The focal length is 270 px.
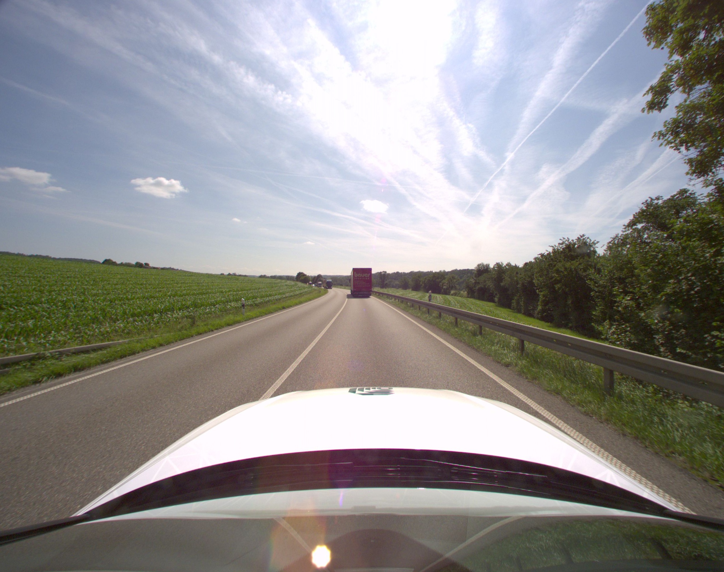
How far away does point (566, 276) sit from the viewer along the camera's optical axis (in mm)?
25859

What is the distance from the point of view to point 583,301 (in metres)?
25.2

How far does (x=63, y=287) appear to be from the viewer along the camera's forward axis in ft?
81.7

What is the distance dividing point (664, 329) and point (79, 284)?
41622 mm

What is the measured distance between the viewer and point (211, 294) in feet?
109

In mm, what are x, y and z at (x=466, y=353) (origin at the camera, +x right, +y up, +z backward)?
(2184, -1507, -5980)

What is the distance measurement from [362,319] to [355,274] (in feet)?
76.5

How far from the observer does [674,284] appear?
494cm

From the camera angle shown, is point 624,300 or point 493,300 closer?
point 624,300

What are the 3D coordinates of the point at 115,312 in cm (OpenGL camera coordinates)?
(-1457, -164, -1571)

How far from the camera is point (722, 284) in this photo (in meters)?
4.32

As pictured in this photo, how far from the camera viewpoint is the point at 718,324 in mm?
4067

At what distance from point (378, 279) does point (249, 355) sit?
29.7 metres

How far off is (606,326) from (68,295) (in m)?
32.5

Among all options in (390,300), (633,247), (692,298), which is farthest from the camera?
(390,300)

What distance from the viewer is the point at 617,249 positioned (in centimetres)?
1618

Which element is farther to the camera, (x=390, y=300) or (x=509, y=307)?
(x=509, y=307)

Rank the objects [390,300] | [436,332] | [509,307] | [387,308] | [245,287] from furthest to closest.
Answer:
[509,307] > [245,287] > [390,300] > [387,308] > [436,332]

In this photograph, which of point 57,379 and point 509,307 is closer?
point 57,379

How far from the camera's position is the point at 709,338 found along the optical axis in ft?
13.6

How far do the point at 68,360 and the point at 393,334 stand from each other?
295 inches

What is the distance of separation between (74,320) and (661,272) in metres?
21.1

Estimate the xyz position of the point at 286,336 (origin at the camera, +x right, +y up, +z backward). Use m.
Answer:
(-2.54, -1.61, -8.51)
